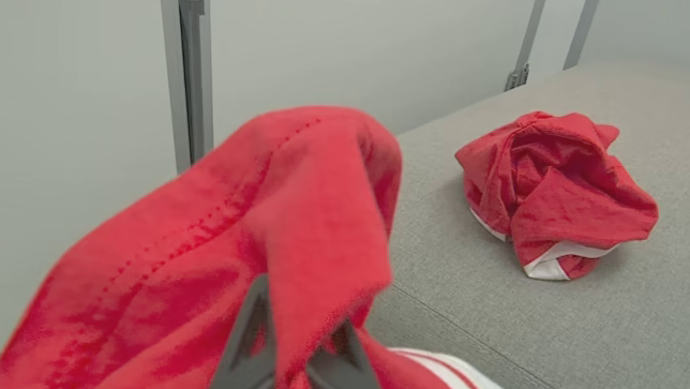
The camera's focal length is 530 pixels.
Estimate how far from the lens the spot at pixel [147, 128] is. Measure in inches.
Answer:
28.8 in.
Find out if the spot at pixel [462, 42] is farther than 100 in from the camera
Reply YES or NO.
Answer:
NO.
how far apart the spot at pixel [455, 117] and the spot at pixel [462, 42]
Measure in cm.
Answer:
53.8 cm.
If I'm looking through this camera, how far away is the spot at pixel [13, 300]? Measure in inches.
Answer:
25.8 in.
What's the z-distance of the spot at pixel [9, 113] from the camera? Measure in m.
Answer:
0.578 m.
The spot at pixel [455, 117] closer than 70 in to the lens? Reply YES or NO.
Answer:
YES.
